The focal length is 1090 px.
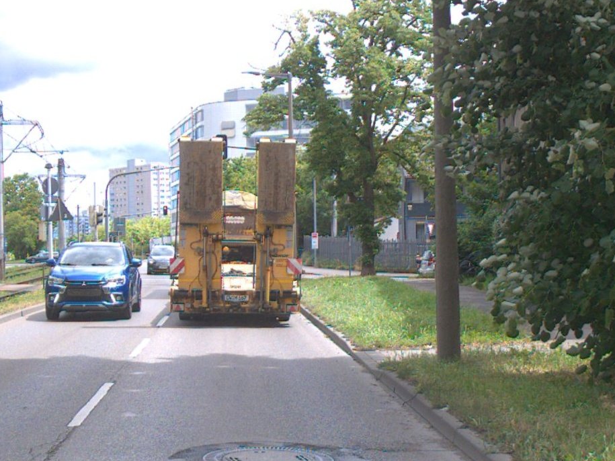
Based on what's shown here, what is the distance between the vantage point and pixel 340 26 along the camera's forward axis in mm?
42681

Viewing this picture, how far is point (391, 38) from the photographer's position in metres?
44.8

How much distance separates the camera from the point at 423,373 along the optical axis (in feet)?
37.0

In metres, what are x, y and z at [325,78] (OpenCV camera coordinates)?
(0.76, -6.19, 46.74)

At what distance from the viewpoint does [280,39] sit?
44.6m

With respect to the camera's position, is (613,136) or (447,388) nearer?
(613,136)

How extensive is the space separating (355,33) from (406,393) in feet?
103

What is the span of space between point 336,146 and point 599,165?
34953 mm

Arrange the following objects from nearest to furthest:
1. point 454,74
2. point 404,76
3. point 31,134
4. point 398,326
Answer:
point 454,74 → point 398,326 → point 404,76 → point 31,134

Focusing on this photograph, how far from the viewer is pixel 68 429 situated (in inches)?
356

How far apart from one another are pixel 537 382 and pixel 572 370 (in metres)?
1.64

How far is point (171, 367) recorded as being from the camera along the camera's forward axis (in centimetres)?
1381

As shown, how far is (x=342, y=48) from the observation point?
42.0m

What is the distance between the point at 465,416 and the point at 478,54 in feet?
11.0

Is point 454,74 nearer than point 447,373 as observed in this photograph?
No

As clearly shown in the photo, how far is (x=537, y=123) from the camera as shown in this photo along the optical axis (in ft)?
32.0

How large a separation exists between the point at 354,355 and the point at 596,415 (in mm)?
7525

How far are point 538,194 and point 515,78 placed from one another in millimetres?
1218

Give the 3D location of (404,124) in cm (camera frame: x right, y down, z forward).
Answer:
(399, -415, 4490)

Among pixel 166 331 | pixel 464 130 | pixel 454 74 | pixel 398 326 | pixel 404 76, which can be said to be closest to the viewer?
pixel 464 130

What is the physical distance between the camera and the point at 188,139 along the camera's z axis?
2032 cm

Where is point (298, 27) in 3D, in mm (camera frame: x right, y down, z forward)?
(-389, -7892, 44441)

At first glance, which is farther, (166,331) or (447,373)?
(166,331)
